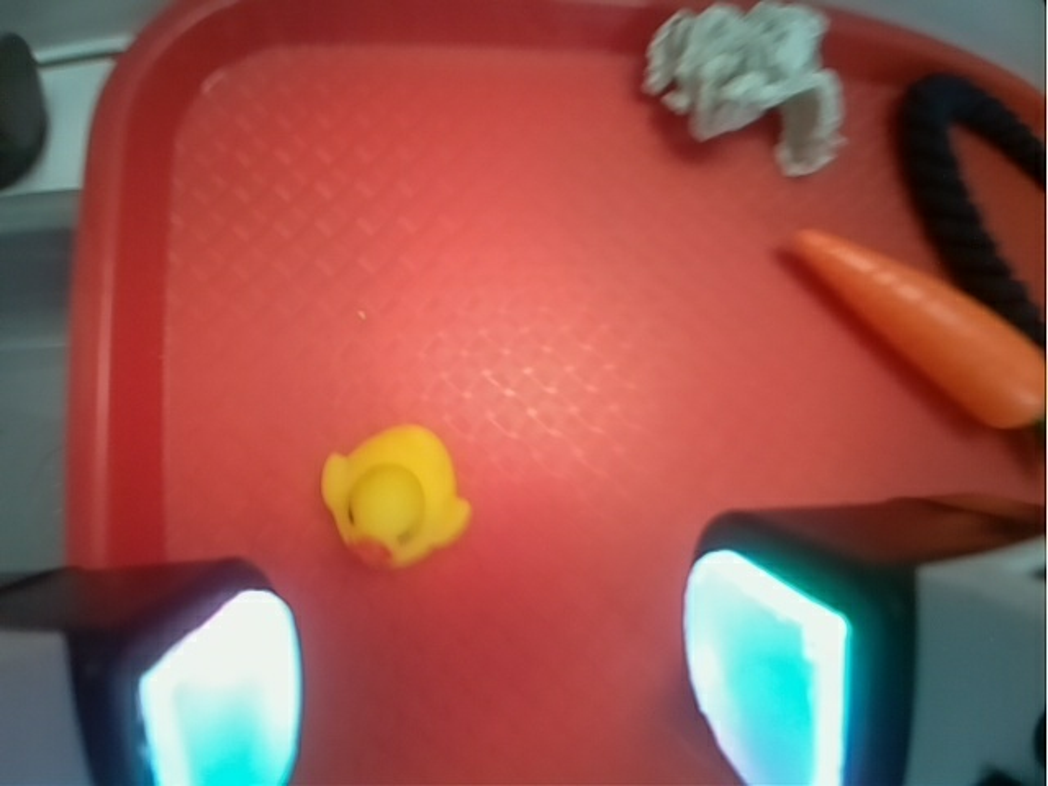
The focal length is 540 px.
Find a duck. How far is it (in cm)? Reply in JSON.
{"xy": [395, 503], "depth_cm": 11.8}
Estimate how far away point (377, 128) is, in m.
0.159
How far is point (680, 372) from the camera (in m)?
0.159
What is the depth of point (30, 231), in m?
0.144
